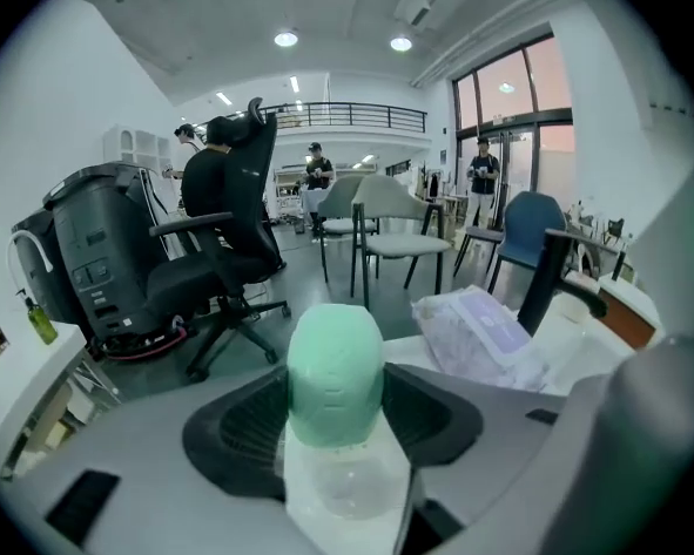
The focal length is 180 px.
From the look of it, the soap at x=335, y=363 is 8cm from the camera.
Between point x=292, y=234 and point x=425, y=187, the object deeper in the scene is point x=425, y=187.
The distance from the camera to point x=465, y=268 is 170cm.
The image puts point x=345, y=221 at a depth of 136cm.
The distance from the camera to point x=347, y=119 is 421cm.
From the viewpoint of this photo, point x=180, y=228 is 34cm away.
